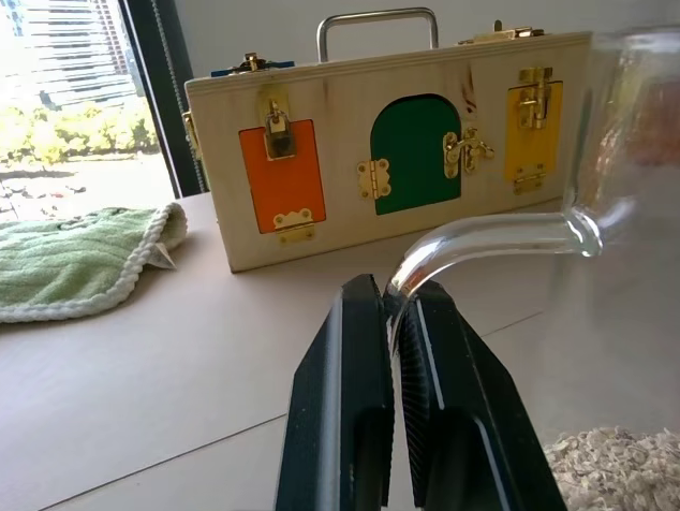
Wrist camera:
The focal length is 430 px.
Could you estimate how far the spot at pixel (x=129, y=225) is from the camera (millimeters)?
About 331 millimeters from the camera.

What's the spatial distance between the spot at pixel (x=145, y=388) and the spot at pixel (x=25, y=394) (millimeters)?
Roughly 63 millimeters.

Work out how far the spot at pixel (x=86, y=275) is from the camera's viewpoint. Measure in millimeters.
I'd say 283 millimeters.

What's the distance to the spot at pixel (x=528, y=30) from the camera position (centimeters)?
That's 30.4 centimeters.

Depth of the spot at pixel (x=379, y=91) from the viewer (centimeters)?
It's 27.5 centimeters away.

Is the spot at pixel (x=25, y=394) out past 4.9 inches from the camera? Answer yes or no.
Yes

